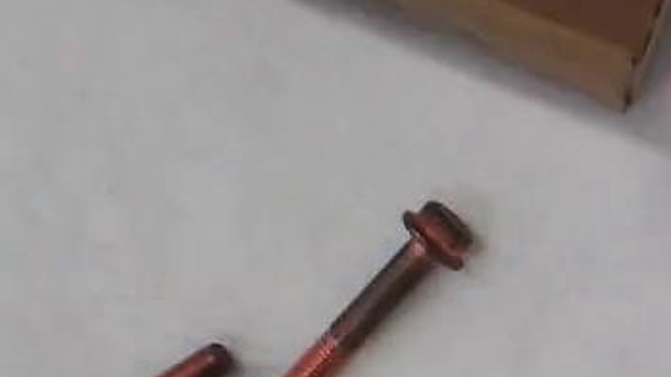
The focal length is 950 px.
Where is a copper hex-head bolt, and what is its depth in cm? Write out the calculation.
Location: (443, 239)
Edge pixels: (291, 367), (458, 217)
Apparent span = √((458 - 291)² + (367 - 217)²) = 224 px
Physical span ≈ 6.1 cm
Depth = focal length · physical span / apparent span = 950 · 6.1 / 224 = 25.9 cm
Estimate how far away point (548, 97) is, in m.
0.245
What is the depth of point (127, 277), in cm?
26.8
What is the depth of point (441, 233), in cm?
23.6
